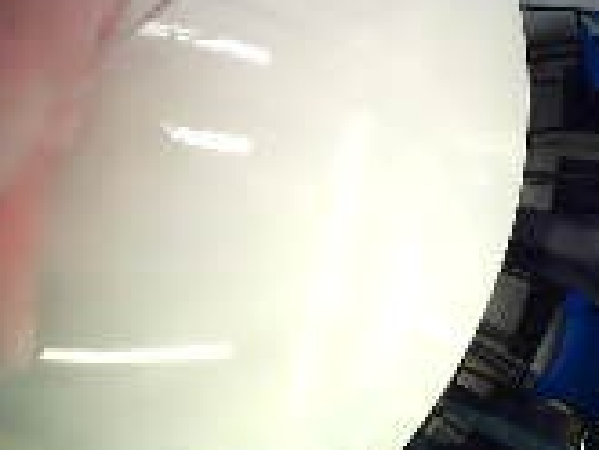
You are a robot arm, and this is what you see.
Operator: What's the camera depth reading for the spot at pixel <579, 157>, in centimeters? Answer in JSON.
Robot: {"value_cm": 145.0}
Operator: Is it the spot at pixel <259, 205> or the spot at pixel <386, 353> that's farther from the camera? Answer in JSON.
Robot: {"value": "spot at pixel <386, 353>"}
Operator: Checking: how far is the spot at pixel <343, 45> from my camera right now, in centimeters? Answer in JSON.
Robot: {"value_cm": 11.0}
